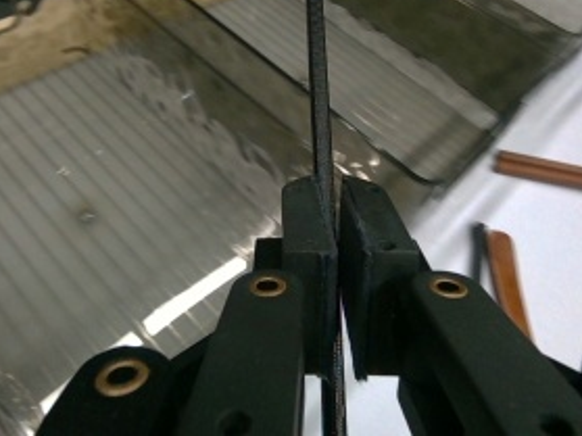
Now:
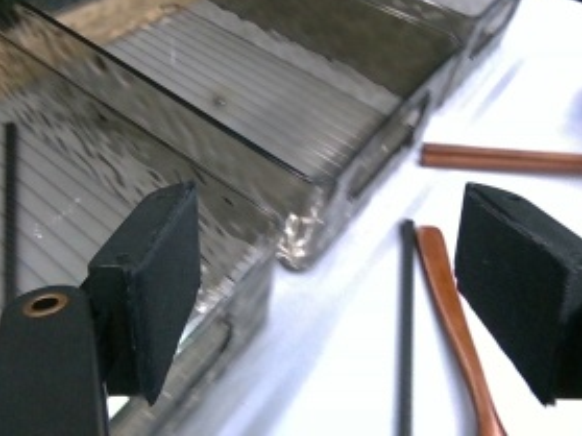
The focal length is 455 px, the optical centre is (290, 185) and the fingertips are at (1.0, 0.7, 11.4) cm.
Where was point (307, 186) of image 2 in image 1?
[419, 188]
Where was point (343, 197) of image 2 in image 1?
[436, 198]
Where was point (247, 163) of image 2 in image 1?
[359, 156]
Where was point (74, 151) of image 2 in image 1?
[173, 115]
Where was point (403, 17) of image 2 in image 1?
[502, 25]
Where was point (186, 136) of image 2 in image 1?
[293, 118]
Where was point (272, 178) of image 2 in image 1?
[383, 173]
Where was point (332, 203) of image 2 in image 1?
[425, 203]
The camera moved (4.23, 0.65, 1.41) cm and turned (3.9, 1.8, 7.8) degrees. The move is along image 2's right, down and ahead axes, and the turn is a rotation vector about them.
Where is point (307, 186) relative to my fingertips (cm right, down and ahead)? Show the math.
Match in image 1: (419, 188)
Lens distortion: small
With the camera's turn undone = (419, 188) rotated by (-3.9, -1.8, -7.8) degrees = (405, 202)
Parallax in x = 405 - 307 = 98 px
Pixels from centre = 405 - 290 = 115 px
Depth = (focal length * move right - pixels from centre * move ahead) / parallax = (455 * 4.23 - 115 * 1.41) / 98 = (1924.65 - 162.15) / 98 = 1762.5 / 98 = 18.0 cm
Right of the camera = (x - centre x) * depth / focal length = (307 - 290) * 18.0 / 455 = 0.7 cm
Down from the camera = (y - centre y) * depth / focal length = (186 - 185) * 18.0 / 455 = 0.0 cm
Offset = (right, down, depth) - fingertips = (0.7, 0.0, 18.0) - (1.0, 0.7, 11.4) = (-0.3, -0.7, 6.6) cm
Between the fingers? no
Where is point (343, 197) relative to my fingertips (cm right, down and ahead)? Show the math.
Match in image 1: (436, 198)
Lens distortion: small
With the camera's turn undone = (436, 198) rotated by (-3.9, -1.8, -7.8) degrees = (423, 210)
Parallax in x = 423 - 343 = 80 px
Pixels from centre = 423 - 290 = 133 px
Depth = (focal length * move right - pixels from centre * move ahead) / parallax = (455 * 4.23 - 133 * 1.41) / 80 = (1924.65 - 187.53) / 80 = 1737.12 / 80 = 21.7 cm
Right of the camera = (x - centre x) * depth / focal length = (343 - 290) * 21.7 / 455 = 2.5 cm
Down from the camera = (y - centre y) * depth / focal length = (197 - 185) * 21.7 / 455 = 0.6 cm
Offset = (right, down, depth) - fingertips = (2.5, 0.6, 21.7) - (1.0, 0.7, 11.4) = (1.5, -0.1, 10.3) cm
Between the fingers? no
